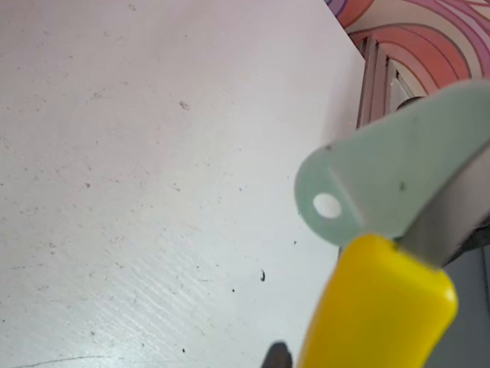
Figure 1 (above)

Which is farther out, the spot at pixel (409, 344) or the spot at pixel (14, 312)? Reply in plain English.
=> The spot at pixel (14, 312) is farther.
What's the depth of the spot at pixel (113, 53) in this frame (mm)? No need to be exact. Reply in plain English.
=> It's roughly 305 mm from the lens.
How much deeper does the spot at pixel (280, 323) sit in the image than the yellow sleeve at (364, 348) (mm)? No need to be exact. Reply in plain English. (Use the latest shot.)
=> 274 mm.
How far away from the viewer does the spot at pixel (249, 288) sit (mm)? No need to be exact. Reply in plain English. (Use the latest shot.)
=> 331 mm, roughly.
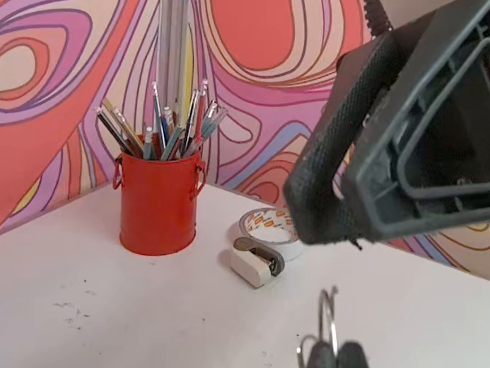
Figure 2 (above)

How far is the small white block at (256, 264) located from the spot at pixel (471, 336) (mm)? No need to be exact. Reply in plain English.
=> Straight line: 250 mm.
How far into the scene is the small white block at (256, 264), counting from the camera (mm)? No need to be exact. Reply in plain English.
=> 577 mm.
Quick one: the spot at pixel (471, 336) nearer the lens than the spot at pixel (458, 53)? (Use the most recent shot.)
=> No.
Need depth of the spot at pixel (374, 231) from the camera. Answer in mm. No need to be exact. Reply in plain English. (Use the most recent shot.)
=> That's 103 mm.
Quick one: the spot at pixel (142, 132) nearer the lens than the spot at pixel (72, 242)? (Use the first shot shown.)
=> No.
